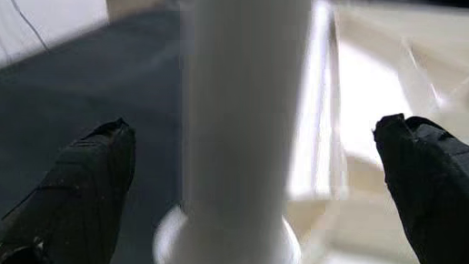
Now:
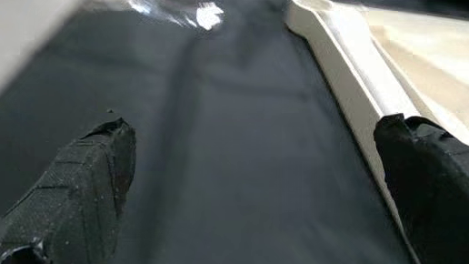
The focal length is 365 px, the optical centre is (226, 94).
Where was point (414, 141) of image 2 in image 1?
on the gripper
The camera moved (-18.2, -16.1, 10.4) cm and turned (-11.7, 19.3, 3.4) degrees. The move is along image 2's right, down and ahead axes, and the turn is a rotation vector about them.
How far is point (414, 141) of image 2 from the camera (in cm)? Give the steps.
Same point in image 1: it moves with the camera, so can't triangulate
Estimated depth ≈ 8.4 cm
